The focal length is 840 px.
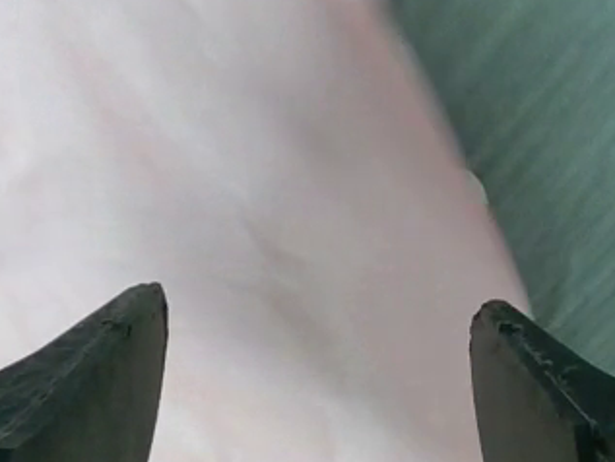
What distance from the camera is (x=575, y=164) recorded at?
19.3 cm

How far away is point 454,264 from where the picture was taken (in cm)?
20.6

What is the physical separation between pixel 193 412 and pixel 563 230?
0.353 feet

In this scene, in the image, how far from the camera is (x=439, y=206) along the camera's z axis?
0.20 metres

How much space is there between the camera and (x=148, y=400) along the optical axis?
135 millimetres

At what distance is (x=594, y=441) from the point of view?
0.08m

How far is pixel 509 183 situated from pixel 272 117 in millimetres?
61

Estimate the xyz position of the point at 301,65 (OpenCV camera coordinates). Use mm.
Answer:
(-1, -41, 207)

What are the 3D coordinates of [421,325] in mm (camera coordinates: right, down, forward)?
(29, 24, 210)

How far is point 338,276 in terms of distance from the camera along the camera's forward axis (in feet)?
0.70

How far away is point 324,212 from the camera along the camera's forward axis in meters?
0.21

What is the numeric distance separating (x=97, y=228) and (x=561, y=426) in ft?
0.53

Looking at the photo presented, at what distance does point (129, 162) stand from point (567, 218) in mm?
112

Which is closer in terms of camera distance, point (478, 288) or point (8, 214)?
point (478, 288)

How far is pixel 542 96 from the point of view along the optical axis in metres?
0.19

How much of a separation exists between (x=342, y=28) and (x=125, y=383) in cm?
11.4

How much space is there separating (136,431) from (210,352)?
9.5 centimetres

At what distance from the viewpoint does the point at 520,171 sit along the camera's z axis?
0.20m

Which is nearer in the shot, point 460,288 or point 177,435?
point 460,288

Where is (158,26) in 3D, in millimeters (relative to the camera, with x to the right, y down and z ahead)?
(-38, -53, 216)
